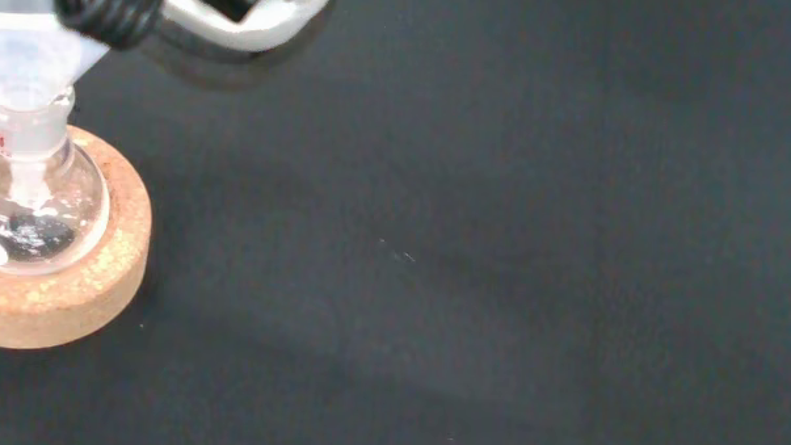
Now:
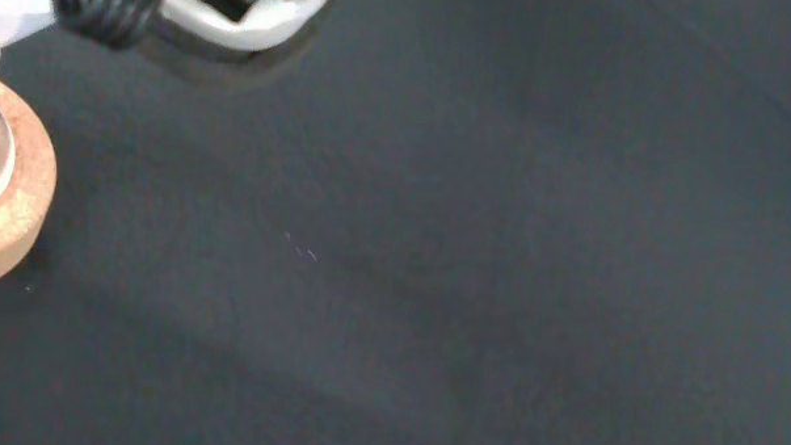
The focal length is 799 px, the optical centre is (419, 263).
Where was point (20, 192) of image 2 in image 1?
[119, 231]
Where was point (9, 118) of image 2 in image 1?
[100, 164]
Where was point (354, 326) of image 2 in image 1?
[462, 322]
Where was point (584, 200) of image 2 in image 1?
[687, 163]
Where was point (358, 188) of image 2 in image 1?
[446, 185]
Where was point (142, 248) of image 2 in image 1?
[242, 273]
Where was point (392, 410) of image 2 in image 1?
[513, 403]
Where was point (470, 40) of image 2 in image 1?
[540, 21]
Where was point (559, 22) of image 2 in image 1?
out of view
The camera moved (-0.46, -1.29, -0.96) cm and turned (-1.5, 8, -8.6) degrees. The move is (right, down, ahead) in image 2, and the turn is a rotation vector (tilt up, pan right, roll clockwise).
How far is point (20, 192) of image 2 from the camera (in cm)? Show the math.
Match in image 1: (119, 231)
Lens distortion: small
Without the rotation = (119, 231) rotated by (1.5, -8, 8.6) degrees = (-6, 151)
Parallax in y = 151 − 192 = -41 px
Pixels from centre = 151 − 263 = -112 px
Depth = (focal length × move down − pixels from centre × move ahead) ÷ parallax = (799 × (-1.29) − (-112) × (-0.96)) ÷ (-41) = (-1030.71 − 107.52) ÷ (-41) = -1138.23 ÷ (-41) = 27.8 cm
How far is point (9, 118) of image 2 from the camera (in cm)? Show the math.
Match in image 1: (100, 164)
Lens distortion: small
Without the rotation = (100, 164) rotated by (1.5, -8, 8.6) degrees = (-17, 76)
Parallax in y = 76 − 118 = -42 px
Pixels from centre = 76 − 263 = -187 px
Depth = (focal length × move down − pixels from centre × move ahead) ÷ parallax = (799 × (-1.29) − (-187) × (-0.96)) ÷ (-42) = (-1030.71 − 179.52) ÷ (-42) = -1210.23 ÷ (-42) = 28.8 cm
